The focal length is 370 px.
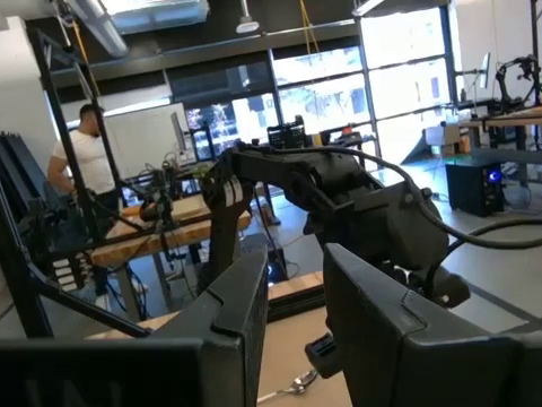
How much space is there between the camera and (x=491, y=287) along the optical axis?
2087 millimetres

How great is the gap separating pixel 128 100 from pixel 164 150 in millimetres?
643

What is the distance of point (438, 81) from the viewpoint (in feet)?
15.290

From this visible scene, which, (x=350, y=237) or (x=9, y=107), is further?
(x=9, y=107)

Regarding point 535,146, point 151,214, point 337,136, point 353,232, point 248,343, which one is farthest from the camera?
point 337,136

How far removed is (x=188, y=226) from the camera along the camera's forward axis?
5.435 feet

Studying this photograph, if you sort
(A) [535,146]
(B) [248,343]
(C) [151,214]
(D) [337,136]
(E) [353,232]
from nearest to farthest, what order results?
1. (B) [248,343]
2. (E) [353,232]
3. (C) [151,214]
4. (A) [535,146]
5. (D) [337,136]

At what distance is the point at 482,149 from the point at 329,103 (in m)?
1.765

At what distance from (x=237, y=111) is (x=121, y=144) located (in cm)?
125.5

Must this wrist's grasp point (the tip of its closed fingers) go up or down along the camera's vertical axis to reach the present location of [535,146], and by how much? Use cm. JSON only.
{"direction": "up", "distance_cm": 47.0}

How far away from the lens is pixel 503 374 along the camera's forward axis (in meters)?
0.039

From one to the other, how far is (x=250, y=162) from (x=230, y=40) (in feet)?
12.210

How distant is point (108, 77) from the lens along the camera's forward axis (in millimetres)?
3456

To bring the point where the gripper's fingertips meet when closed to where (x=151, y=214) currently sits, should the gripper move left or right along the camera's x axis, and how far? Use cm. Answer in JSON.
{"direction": "left", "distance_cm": 59.7}

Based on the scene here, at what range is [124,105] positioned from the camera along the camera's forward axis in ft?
11.668

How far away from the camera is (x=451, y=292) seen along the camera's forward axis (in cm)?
37.2

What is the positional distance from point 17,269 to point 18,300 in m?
0.061

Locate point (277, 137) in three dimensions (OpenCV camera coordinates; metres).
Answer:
(0.063, -0.685, 3.800)

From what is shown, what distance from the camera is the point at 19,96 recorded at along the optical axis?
11.407ft

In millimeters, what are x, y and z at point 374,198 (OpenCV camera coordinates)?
(89, -4, 318)

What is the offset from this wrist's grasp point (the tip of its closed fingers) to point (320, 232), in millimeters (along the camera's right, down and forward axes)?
(39, 11, 259)

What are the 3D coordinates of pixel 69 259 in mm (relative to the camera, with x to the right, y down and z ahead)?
(-977, 271, 1757)

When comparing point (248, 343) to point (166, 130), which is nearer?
point (248, 343)

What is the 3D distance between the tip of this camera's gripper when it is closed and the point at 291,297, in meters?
0.765

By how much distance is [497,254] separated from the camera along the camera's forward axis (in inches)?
94.86

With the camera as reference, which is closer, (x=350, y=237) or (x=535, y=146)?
(x=350, y=237)

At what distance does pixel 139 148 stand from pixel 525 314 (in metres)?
3.155
